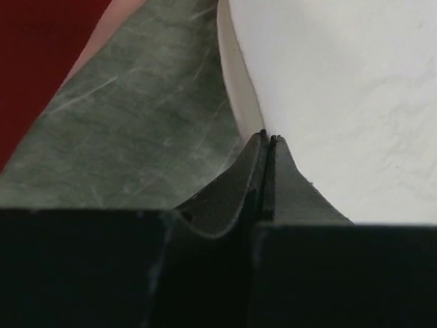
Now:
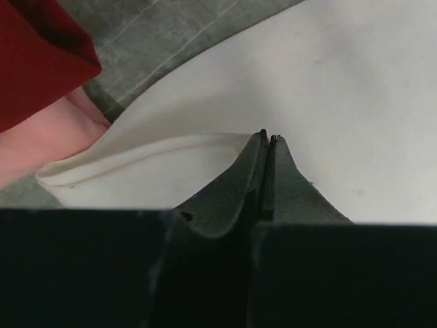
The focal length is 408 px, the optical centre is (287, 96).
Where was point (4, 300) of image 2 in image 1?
on the gripper
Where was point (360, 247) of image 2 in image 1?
on the gripper
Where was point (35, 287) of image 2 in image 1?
on the gripper
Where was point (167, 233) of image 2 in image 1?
on the gripper
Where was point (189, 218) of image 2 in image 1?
on the gripper
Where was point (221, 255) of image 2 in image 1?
on the gripper
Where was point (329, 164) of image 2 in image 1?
out of view
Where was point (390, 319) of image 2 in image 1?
on the gripper
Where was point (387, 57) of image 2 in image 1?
out of view
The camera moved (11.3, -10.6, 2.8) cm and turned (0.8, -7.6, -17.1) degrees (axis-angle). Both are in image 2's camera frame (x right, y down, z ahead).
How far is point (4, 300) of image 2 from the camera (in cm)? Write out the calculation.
In image 1: it moves with the camera, so can't triangulate
Estimated depth ≈ 3.0 cm
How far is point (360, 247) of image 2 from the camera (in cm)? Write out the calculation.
In image 1: it moves with the camera, so can't triangulate
Estimated depth ≈ 3.2 cm
